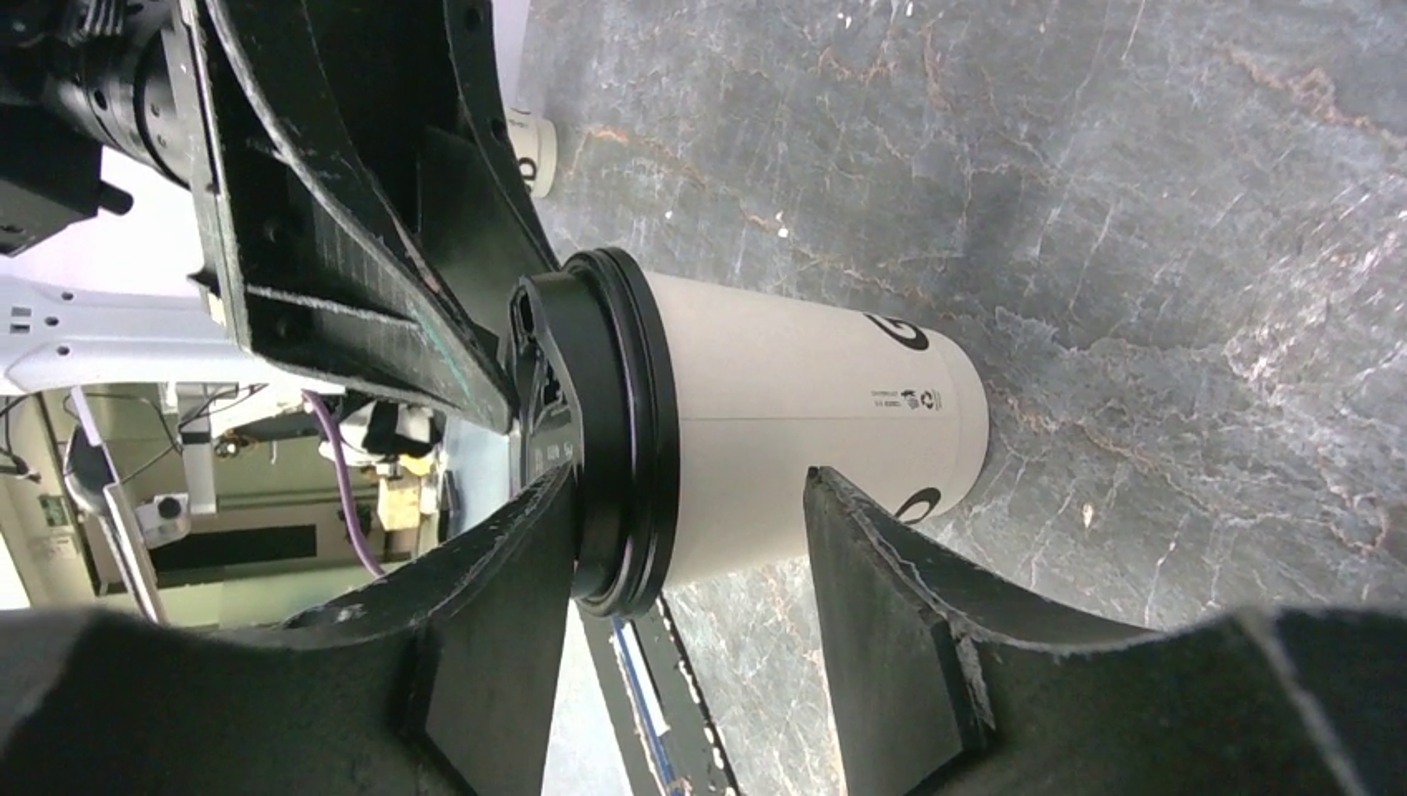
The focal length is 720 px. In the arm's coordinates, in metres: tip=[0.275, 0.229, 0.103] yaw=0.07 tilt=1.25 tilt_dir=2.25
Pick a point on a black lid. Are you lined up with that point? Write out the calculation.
Black lid: at (588, 352)
Going straight down, the gripper lands at: (692, 480)
Offset right in the picture ≈ -0.005 m
Offset up in the picture ≈ 0.026 m
Picture right, in the arm's axes = (cos(yaw), sin(yaw)) = (cos(0.07), sin(0.07)) = (0.998, 0.070)
Picture up, in the arm's axes = (-sin(yaw), cos(yaw)) = (-0.070, 0.998)
Move = offset right × picture right + offset up × picture up = -0.005 × (0.998, 0.070) + 0.026 × (-0.070, 0.998) = (-0.007, 0.026) m
Target = tip + move = (0.275, 0.229) + (-0.007, 0.026) = (0.268, 0.255) m
Distance to move = √((-0.007)² + 0.026²) = 0.027 m
Lined up (within 0.02 m)? 0.027 ≥ 0.02, so no
